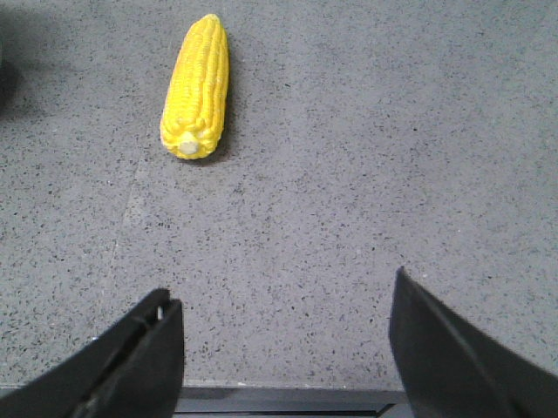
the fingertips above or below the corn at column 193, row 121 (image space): below
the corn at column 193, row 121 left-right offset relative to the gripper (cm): 6.7 to the left
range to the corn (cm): 32.1
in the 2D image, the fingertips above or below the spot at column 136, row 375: above
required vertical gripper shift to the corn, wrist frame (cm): 1.2 up
